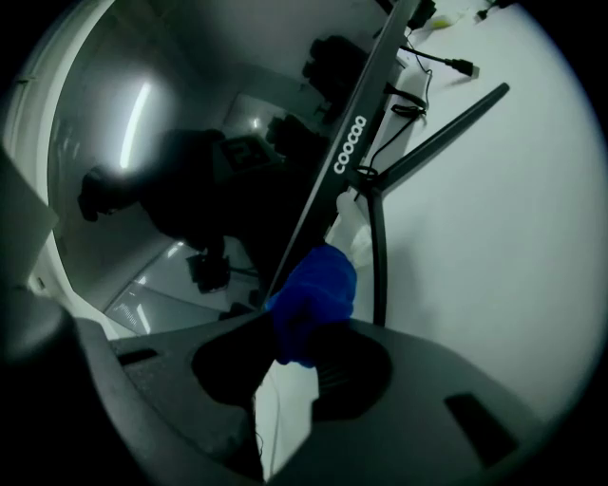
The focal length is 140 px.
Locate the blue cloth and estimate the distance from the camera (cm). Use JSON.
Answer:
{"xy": [314, 293], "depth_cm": 8.4}

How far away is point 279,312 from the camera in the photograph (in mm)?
88

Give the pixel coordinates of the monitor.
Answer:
(218, 181)

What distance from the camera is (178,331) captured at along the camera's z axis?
0.053m

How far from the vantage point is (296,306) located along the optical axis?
0.284ft

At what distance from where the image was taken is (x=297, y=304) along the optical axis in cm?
8.6

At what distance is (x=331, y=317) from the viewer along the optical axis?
0.083 metres

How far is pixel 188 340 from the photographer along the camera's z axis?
4.9cm
